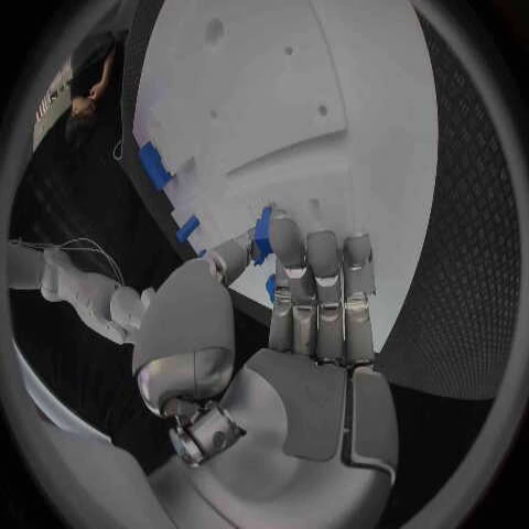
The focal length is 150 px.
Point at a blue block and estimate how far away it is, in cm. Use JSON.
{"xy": [193, 223], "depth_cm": 20.5}
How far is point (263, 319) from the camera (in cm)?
41.1
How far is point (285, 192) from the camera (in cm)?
10.5
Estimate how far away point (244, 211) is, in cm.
14.7
